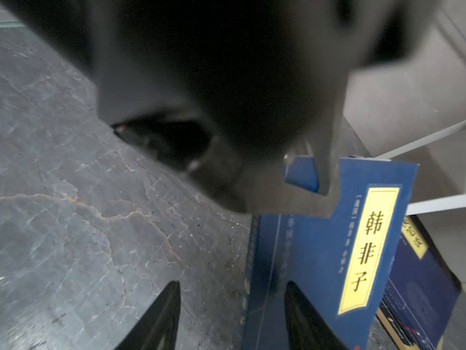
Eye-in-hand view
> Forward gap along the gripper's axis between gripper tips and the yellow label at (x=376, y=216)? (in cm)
4.4
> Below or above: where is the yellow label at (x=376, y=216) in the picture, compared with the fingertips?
above
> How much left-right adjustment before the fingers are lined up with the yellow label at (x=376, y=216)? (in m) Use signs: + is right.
0.099
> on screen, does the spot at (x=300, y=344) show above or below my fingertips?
below
